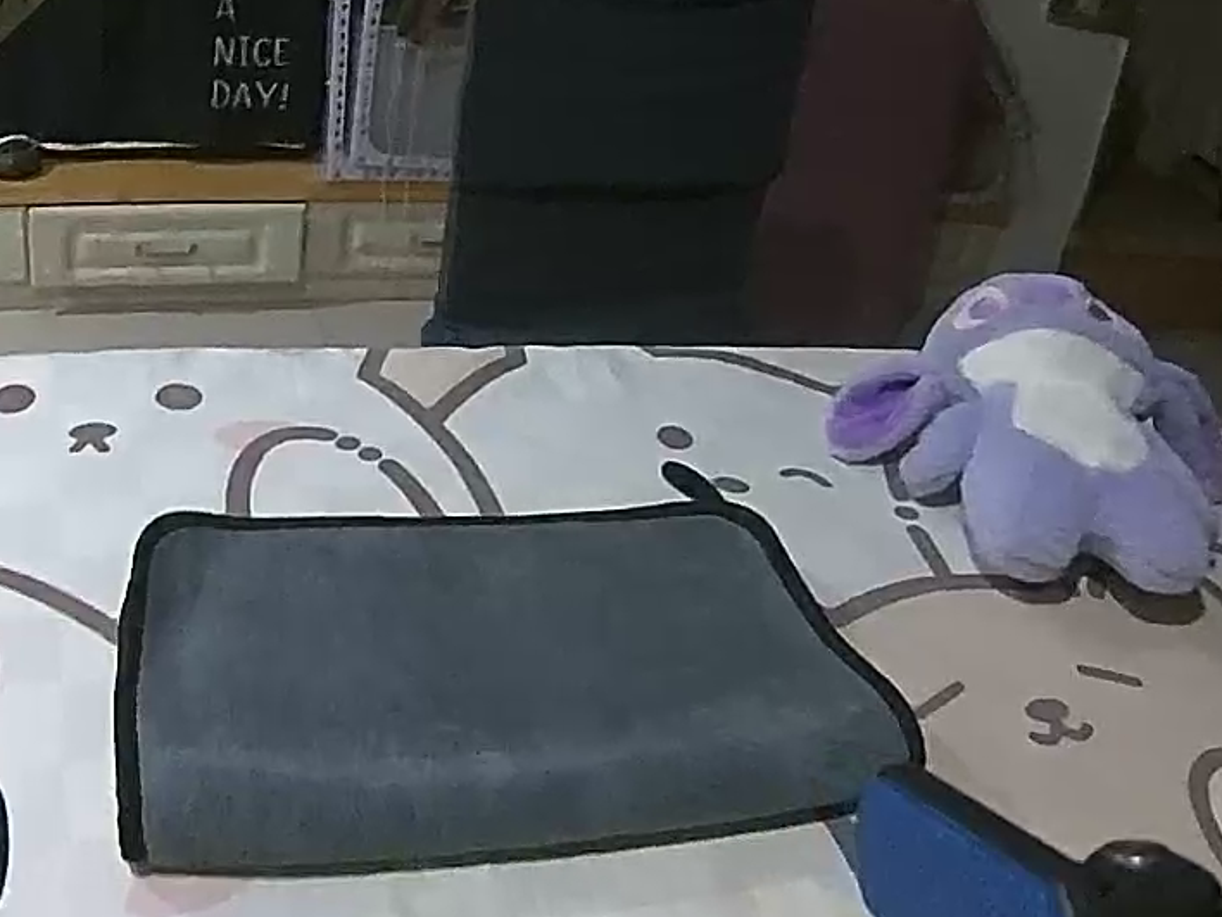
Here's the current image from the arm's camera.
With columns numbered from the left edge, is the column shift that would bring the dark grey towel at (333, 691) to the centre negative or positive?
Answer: positive
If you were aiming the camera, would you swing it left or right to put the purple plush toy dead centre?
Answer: right
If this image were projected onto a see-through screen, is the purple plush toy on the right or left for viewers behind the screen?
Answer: left
